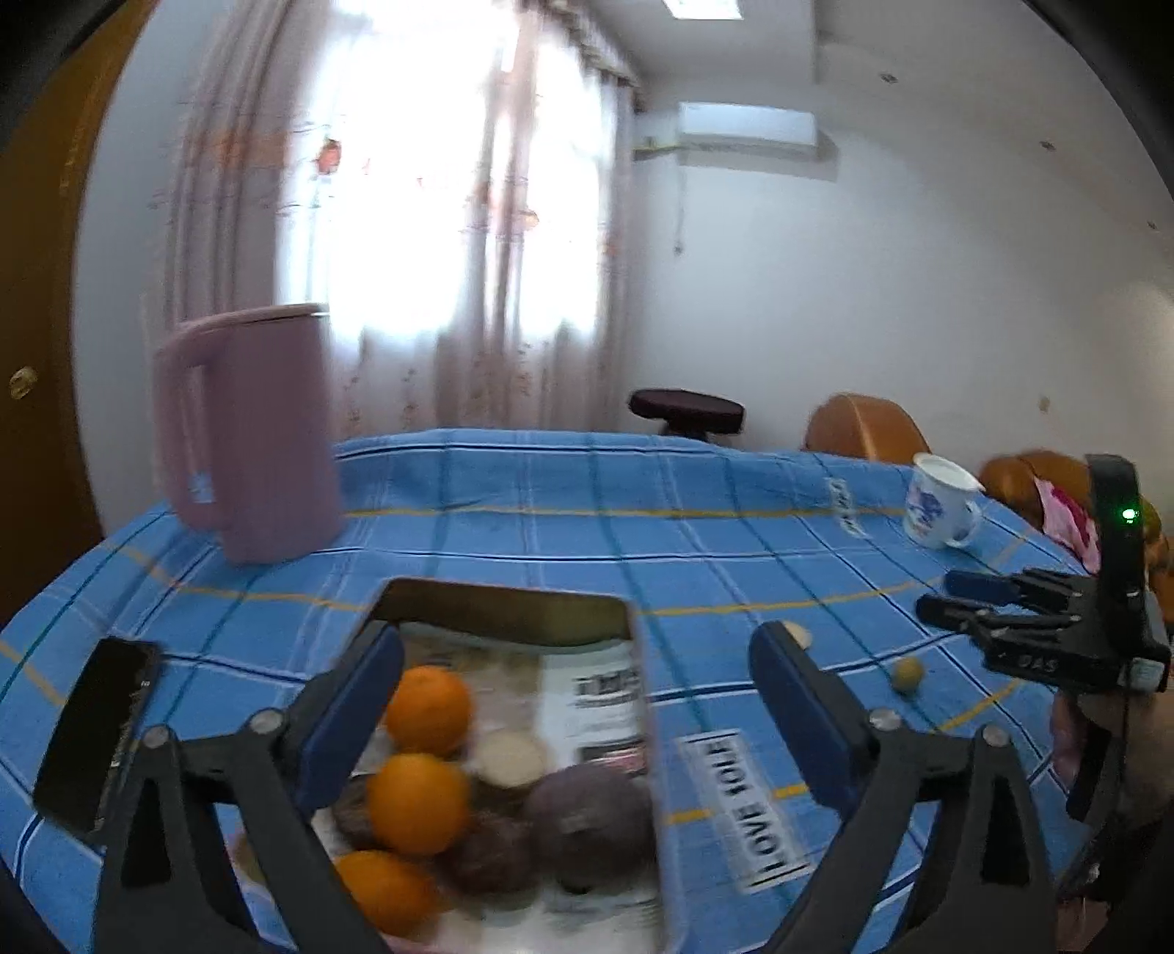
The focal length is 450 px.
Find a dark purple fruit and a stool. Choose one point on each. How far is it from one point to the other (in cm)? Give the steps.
Dark purple fruit: pixel (588, 813), depth ≈ 12.4 cm
Stool: pixel (695, 415), depth ≈ 208.4 cm
Gap in the image plane ≈ 78.0 cm
Depth gap = 208.4 − 12.4 = 196.0 cm
Distance = √(gap in the image plane² + depth gap²) = √(78.0² + 196.0²) = 211.0 cm
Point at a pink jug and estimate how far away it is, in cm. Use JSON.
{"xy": [263, 412], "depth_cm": 28.9}
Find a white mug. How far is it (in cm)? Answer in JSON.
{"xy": [943, 514], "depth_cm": 41.0}
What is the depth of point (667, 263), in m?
2.365
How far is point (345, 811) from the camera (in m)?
0.130
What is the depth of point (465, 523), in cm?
41.7
